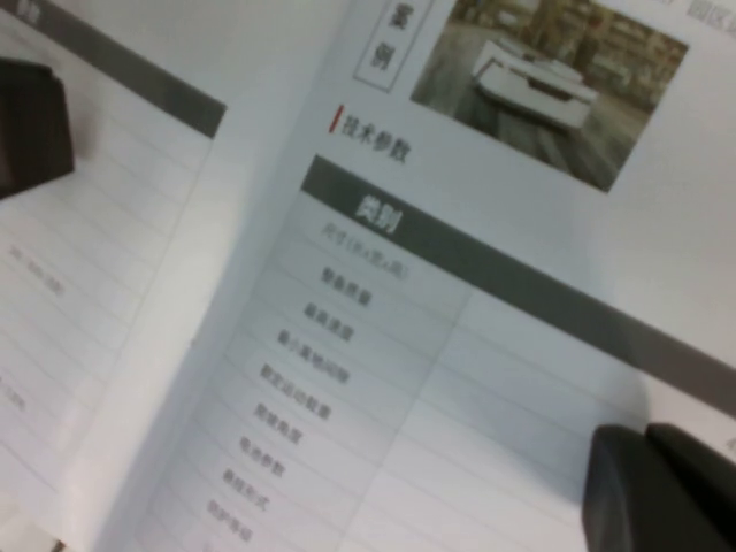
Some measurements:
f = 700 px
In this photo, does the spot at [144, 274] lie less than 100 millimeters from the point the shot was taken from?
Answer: no
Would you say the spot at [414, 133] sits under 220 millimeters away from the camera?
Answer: yes
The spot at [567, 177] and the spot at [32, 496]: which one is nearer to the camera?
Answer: the spot at [567, 177]
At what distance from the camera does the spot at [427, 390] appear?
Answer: 130 millimeters
